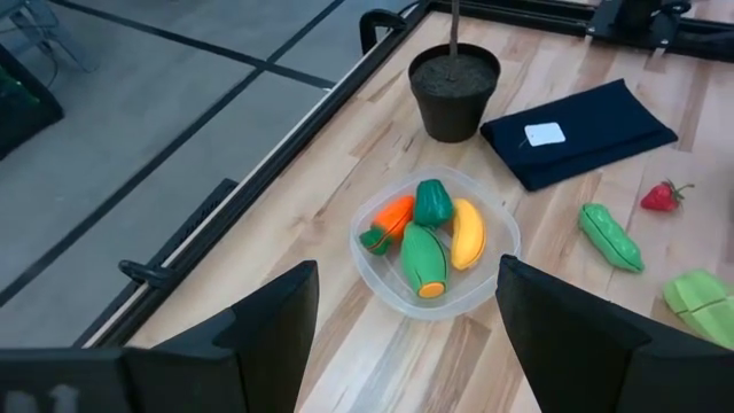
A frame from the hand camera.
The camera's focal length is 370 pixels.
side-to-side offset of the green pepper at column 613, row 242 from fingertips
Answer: right: 25.6 cm
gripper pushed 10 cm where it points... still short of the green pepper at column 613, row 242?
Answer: yes
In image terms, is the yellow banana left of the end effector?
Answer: no
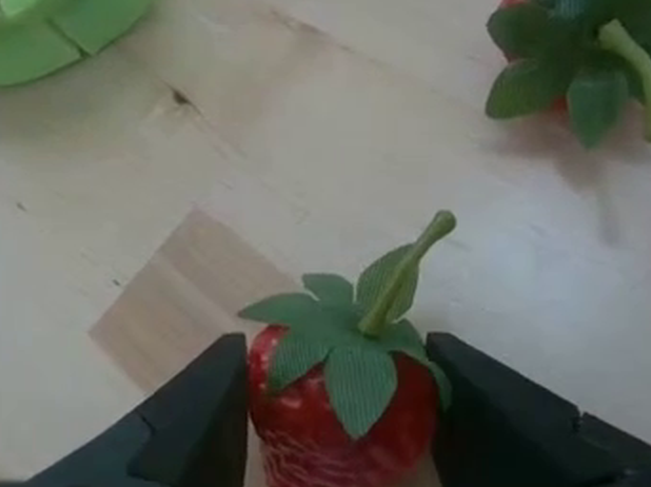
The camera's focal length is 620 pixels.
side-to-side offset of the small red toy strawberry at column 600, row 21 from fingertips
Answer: right: 4.4 cm
